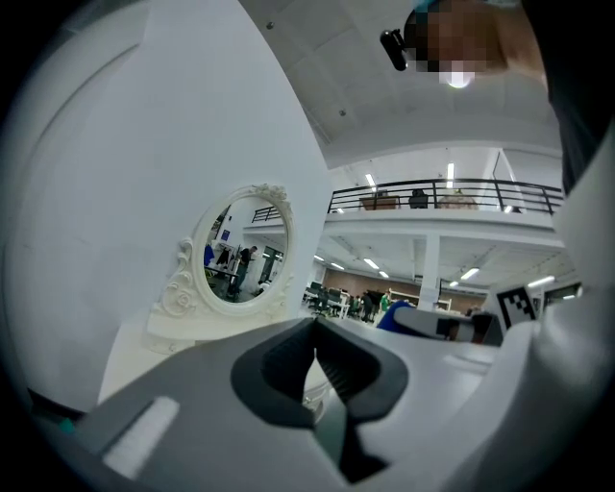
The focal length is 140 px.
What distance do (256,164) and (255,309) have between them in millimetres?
794

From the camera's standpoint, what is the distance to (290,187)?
900 millimetres

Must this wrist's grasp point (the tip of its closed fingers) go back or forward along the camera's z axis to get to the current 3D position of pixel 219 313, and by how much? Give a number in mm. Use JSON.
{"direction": "forward", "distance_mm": 472}

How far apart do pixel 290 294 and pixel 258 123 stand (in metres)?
1.101

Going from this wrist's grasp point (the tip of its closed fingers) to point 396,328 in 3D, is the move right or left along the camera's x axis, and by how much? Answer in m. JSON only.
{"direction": "right", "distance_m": 0.101}

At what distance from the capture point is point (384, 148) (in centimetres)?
334.9

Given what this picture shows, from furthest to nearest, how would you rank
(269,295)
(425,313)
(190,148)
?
(269,295)
(190,148)
(425,313)

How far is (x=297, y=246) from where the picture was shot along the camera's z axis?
0.980 m

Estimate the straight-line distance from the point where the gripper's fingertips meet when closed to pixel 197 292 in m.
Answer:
0.653

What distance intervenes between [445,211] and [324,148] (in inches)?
166.11

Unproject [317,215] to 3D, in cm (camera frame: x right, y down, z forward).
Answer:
(4.5, -24.0, 113.5)

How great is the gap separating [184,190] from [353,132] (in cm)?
513.6

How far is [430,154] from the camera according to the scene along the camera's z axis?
10.371 feet

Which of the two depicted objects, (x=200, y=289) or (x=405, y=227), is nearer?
(x=200, y=289)

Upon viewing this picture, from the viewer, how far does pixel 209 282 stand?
58.0cm

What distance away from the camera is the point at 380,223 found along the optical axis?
2.873 m

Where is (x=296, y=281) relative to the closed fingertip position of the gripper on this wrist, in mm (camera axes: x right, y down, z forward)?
(-116, 193, 881)

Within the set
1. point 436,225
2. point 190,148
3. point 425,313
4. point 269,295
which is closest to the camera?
point 425,313

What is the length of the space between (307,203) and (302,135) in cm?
53.8

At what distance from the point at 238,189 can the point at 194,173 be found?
0.213 meters

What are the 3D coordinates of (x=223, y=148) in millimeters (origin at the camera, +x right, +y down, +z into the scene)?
(-428, -472, 559)

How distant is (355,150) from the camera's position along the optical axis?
384.6 cm

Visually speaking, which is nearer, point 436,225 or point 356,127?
point 436,225

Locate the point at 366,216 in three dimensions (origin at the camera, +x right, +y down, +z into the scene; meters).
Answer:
(1.211, -0.650, 3.072)

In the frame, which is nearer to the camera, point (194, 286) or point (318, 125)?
point (194, 286)

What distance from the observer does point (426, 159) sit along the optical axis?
131.45 inches

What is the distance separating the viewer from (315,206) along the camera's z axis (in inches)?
43.71
